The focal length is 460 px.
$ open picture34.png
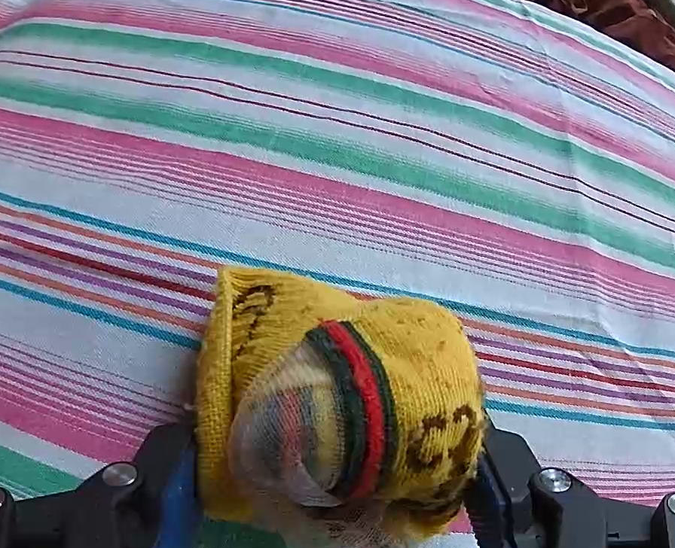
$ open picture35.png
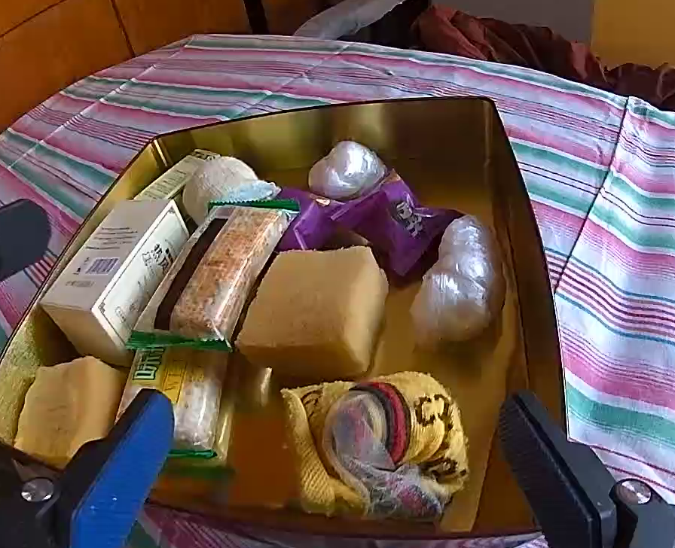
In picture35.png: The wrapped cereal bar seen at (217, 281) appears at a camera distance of 222 mm.
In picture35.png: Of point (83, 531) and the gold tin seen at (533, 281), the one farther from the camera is the gold tin seen at (533, 281).
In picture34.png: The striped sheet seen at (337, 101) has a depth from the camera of 179 mm.
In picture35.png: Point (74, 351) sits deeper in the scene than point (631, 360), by 55 mm.
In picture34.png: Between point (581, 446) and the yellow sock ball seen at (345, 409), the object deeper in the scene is point (581, 446).
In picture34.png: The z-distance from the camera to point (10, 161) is 138 mm.
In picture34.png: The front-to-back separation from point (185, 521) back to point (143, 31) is 106 mm.
